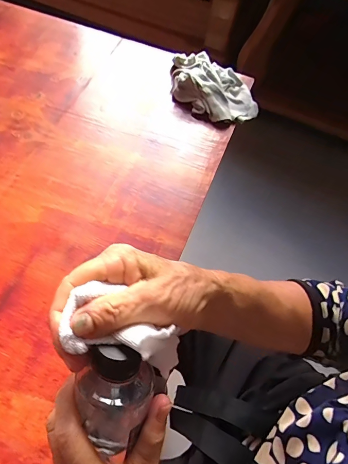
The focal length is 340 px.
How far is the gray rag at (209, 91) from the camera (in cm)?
58.6
